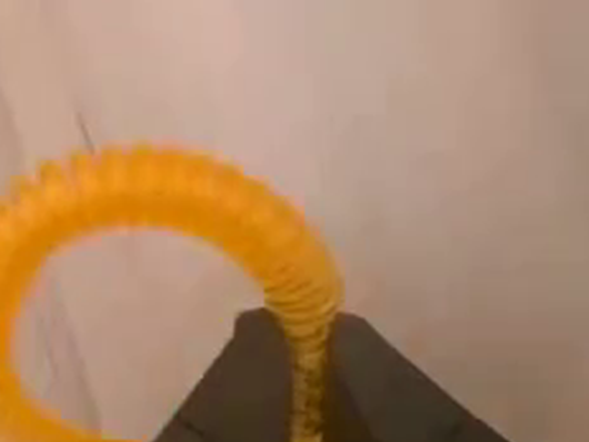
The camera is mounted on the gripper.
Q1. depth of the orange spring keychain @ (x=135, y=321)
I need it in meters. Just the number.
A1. 0.153

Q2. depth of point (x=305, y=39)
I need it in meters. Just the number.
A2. 0.153

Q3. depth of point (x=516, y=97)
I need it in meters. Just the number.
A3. 0.145

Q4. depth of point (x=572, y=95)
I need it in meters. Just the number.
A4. 0.144

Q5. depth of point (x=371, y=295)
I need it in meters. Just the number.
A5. 0.146

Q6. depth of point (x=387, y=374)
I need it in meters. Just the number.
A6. 0.087

